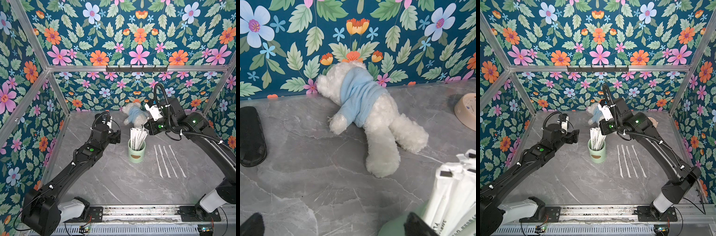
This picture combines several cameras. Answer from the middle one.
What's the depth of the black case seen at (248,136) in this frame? 14 in
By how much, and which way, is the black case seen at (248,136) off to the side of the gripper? left by 8 in
